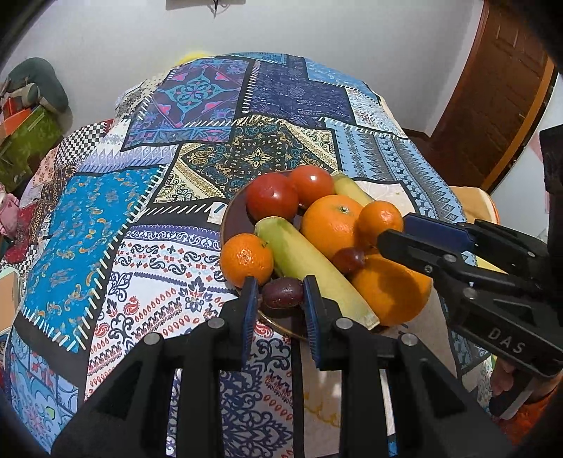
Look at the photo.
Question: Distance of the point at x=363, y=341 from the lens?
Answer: 7 centimeters

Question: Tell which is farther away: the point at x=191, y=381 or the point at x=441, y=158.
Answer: the point at x=441, y=158

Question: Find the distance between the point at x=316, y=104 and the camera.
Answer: 36 centimeters

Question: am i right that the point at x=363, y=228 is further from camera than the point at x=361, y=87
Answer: no

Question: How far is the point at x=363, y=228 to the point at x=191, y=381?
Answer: 14 centimeters

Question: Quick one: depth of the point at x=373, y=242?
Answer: 14 centimeters

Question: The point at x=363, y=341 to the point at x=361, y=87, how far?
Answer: 58 centimeters

